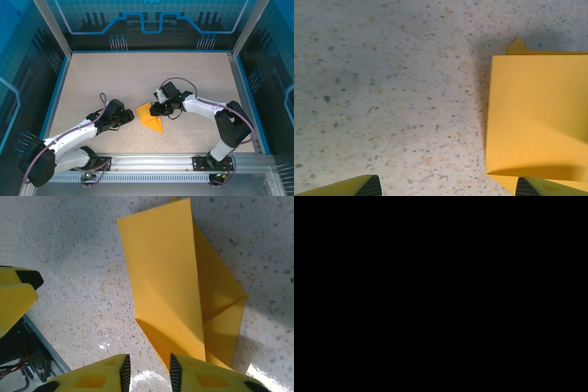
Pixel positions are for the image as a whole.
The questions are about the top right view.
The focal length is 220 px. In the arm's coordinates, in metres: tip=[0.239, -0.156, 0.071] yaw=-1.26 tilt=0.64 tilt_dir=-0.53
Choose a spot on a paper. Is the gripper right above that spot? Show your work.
Paper: pixel (547, 116)
Going straight down, the gripper lands at: (403, 150)
Error right in the picture ≈ 0.103 m
Error up in the picture ≈ 0.021 m
Picture right, in the arm's axes = (cos(yaw), sin(yaw)) = (cos(-1.26), sin(-1.26)) = (0.306, -0.952)
Picture up, in the arm's axes = (-sin(yaw), cos(yaw)) = (0.952, 0.306)
Move = error right × picture right + error up × picture up = 0.103 × (0.306, -0.952) + 0.021 × (0.952, 0.306) = (0.052, -0.092) m
Goal = tip + move = (0.239, -0.156) + (0.052, -0.092) = (0.291, -0.248) m
Distance to move = √(0.052² + (-0.092)²) = 0.106 m
Lined up (within 0.02 m)? 0.106 ≥ 0.02, so no
